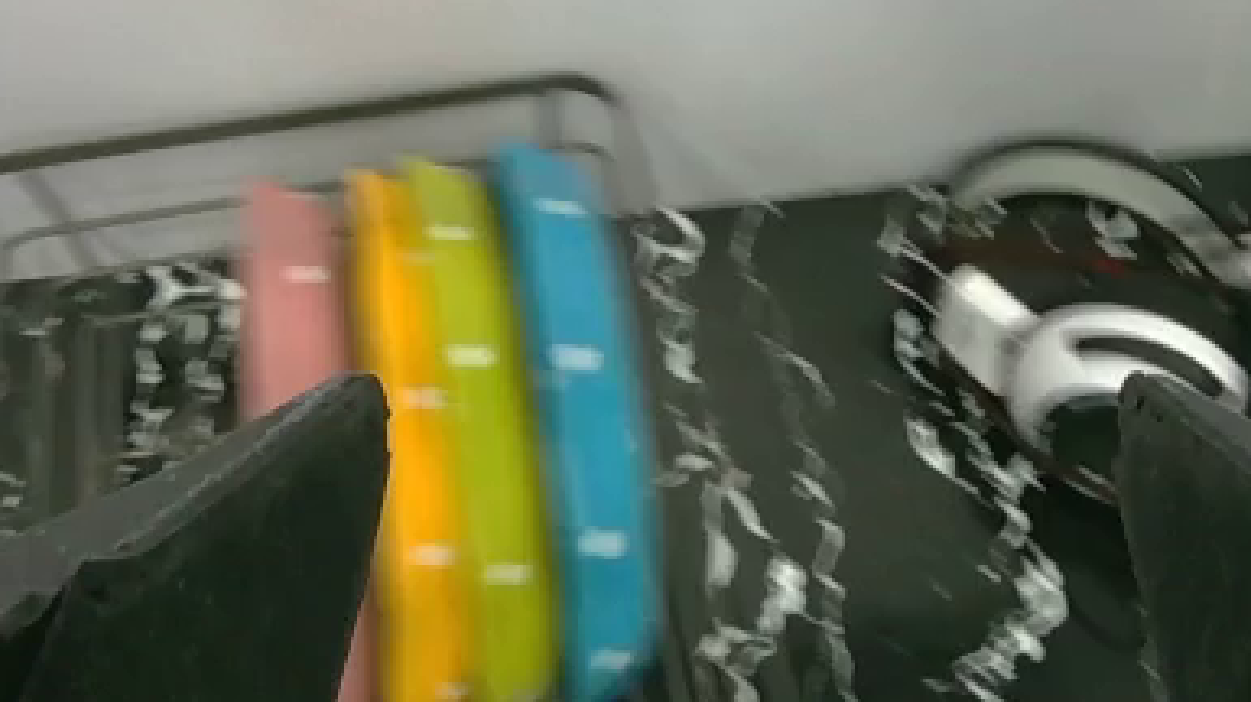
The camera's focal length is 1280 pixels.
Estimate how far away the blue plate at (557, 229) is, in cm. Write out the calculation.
Physical size: about 16.6 cm
Opposite edges: (550, 154), (624, 689)
Size in pixels = sqrt((624 - 550)^2 + (689 - 154)^2) = 540 px
Depth = focal length * physical size / size in pixels = 1280 * 16.6 / 540 = 39.3 cm
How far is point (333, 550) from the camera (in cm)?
13.1
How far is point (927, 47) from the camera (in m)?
0.531
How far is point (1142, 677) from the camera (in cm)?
51.2
